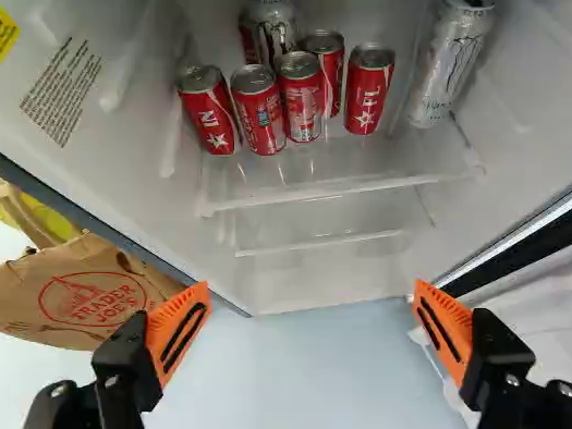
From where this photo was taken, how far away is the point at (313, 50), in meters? 0.339 metres
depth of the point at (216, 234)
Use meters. 0.422 metres
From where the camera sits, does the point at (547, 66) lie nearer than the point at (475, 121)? Yes
